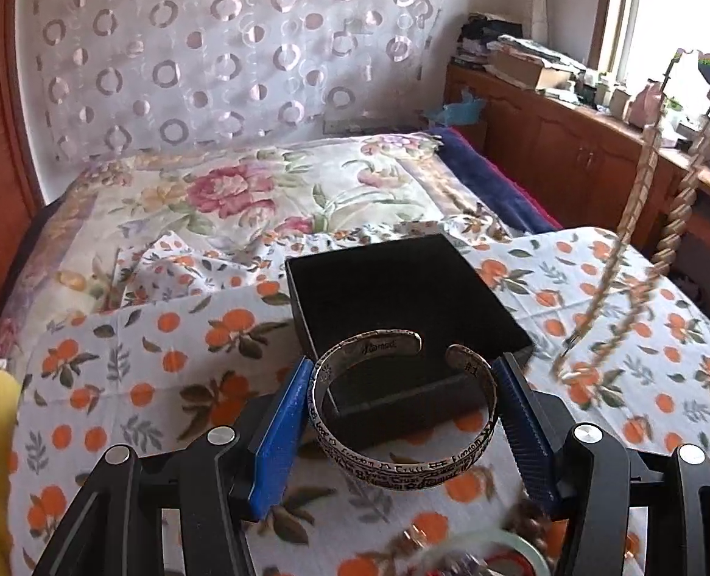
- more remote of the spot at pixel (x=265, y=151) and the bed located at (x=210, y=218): the spot at pixel (x=265, y=151)
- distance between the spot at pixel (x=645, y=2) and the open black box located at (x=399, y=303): 2.139 m
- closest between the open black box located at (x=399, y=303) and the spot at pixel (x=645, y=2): the open black box located at (x=399, y=303)
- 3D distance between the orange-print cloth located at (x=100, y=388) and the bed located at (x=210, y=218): 0.758 m
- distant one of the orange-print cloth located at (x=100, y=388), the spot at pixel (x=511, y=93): the spot at pixel (x=511, y=93)
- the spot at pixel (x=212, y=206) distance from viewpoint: 0.965 m
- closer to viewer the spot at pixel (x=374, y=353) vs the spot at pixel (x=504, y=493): the spot at pixel (x=374, y=353)
